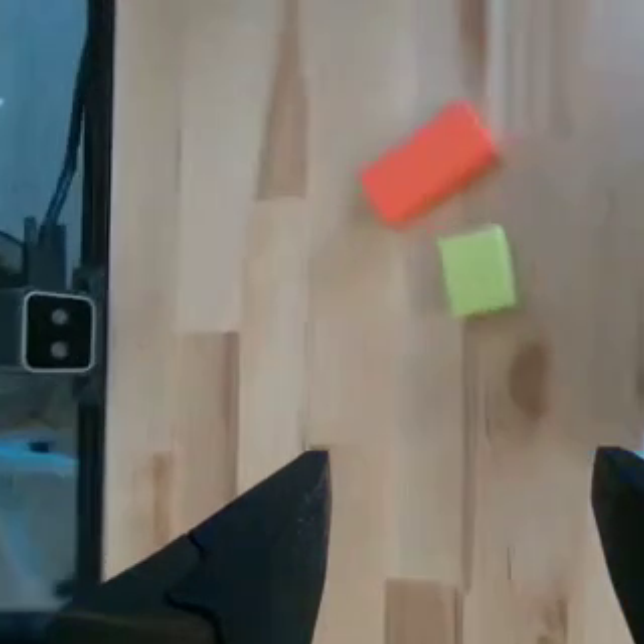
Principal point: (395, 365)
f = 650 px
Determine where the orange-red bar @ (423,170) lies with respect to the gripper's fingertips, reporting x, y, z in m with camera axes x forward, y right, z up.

(0.186, -0.003, 0.107)

